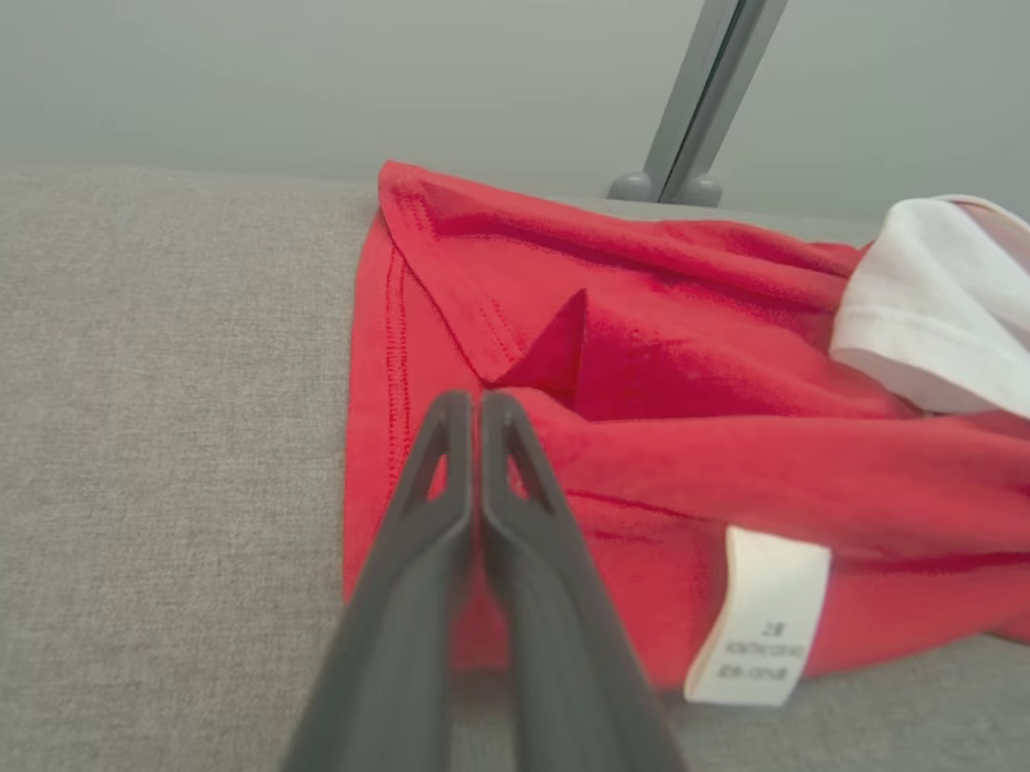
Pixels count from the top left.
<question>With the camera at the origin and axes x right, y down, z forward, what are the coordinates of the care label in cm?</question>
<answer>(4.6, 5.2, 11.8)</answer>
